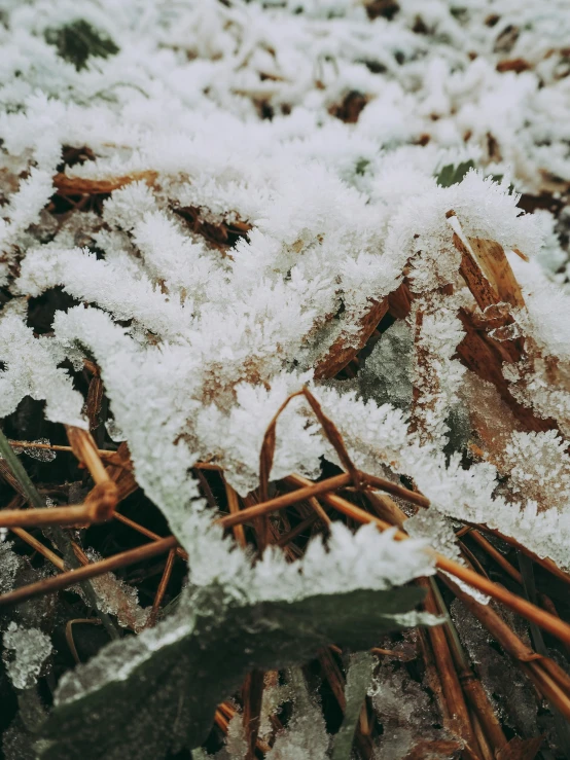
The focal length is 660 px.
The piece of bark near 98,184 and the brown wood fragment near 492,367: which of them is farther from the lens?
The piece of bark
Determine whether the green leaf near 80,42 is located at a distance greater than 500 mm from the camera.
No
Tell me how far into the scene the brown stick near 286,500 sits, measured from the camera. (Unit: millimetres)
138 mm
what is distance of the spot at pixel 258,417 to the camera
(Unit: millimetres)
139 mm
